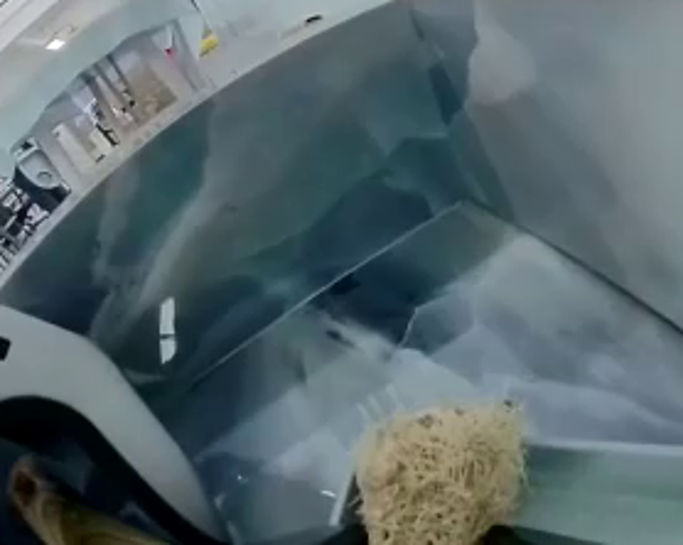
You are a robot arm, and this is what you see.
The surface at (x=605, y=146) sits 11.7 cm from the camera.
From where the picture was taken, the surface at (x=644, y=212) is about 11.4 cm away.
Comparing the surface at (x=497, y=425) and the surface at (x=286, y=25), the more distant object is the surface at (x=286, y=25).
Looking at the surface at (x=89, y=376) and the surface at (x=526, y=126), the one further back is the surface at (x=526, y=126).
